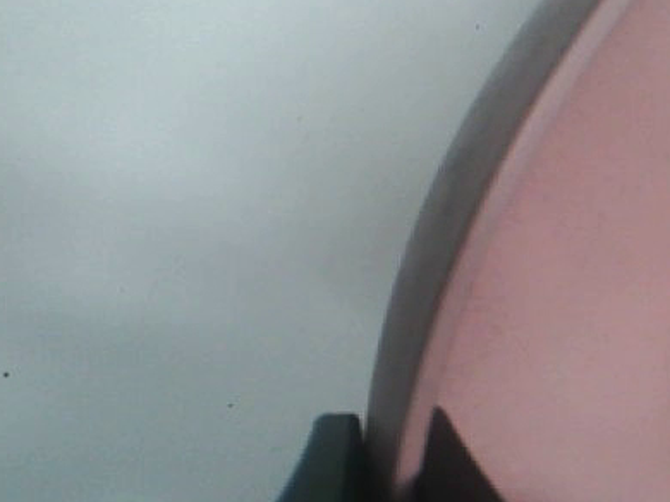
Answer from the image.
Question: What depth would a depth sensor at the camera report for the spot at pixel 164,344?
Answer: roughly 0.229 meters

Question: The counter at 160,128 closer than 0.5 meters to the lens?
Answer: yes

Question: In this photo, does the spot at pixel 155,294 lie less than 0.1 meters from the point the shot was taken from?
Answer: no

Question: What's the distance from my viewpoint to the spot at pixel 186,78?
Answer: roughly 0.210 meters

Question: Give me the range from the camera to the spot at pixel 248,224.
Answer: roughly 0.224 meters

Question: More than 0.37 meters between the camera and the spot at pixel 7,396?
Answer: no

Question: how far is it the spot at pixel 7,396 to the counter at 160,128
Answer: roughly 0.077 meters

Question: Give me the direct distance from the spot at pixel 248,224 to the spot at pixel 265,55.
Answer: roughly 0.043 meters

